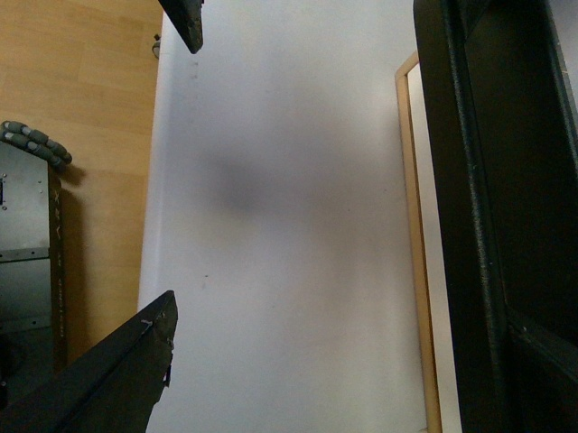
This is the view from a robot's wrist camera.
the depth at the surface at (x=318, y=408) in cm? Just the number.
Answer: 22.9
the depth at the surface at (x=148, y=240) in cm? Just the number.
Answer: 21.6
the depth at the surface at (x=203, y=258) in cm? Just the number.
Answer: 22.5
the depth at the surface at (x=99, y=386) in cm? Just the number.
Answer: 6.7
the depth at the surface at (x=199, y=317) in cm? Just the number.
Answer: 21.6
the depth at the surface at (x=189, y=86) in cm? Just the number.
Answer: 24.8
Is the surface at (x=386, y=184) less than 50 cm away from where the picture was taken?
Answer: Yes
